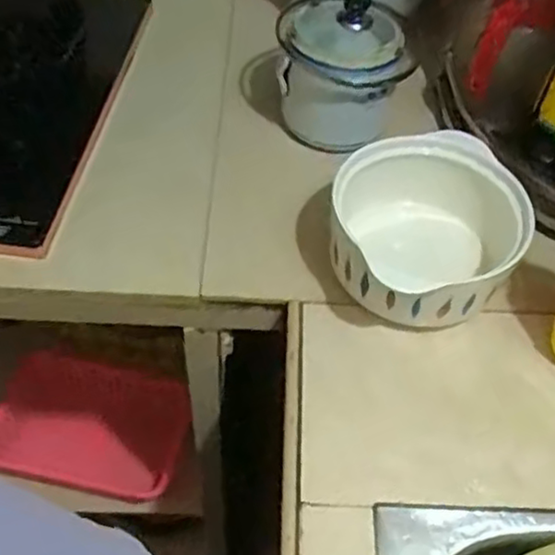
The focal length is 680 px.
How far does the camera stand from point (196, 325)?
63.8 cm

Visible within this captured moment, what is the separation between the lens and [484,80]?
28.17 inches

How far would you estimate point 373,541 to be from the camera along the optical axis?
1.563 feet

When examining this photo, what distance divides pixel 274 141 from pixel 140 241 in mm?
293

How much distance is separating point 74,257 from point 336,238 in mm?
536

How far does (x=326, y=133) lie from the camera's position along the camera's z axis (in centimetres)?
72.7

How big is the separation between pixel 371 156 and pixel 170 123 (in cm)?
87.6

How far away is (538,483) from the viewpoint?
1.658 ft

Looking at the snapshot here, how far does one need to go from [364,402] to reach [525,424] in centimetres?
13.2

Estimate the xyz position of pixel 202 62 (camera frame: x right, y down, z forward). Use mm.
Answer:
(-133, -386, 1259)

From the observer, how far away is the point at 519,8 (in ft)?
2.168

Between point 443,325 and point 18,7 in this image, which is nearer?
point 443,325

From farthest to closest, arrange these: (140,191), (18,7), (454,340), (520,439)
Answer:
(140,191) → (18,7) → (454,340) → (520,439)

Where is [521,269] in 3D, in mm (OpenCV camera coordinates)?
(232, -7, 632)

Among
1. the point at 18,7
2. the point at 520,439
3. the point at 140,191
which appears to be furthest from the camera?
the point at 140,191

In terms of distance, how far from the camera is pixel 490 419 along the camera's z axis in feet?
1.761

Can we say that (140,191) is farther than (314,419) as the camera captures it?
Yes

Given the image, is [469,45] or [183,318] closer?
[183,318]

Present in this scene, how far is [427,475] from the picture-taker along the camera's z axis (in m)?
0.507

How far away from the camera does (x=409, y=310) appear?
0.557 m

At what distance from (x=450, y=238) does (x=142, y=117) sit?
0.892m

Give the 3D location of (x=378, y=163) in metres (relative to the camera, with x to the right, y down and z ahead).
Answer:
(0.093, -0.104, 0.624)

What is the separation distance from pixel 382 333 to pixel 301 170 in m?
0.259
